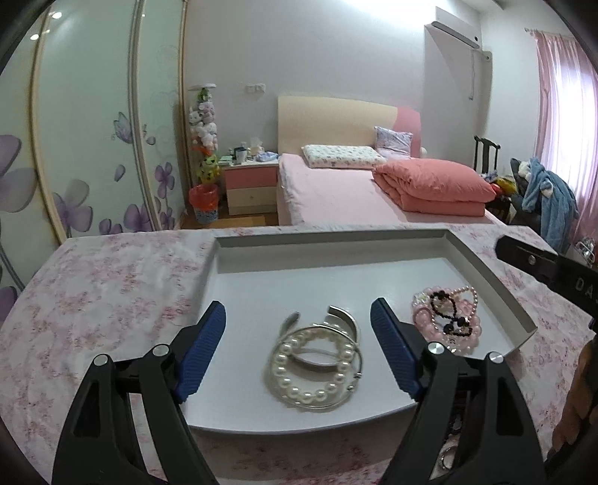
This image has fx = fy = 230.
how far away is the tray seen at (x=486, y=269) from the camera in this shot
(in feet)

0.7

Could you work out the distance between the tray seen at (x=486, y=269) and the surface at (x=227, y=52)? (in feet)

7.6

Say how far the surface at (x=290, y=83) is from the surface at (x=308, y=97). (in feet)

0.7

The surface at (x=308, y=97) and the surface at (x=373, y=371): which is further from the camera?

surface at (x=308, y=97)

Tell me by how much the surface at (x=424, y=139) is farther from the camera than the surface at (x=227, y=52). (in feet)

2.1

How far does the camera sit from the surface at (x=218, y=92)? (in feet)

5.5

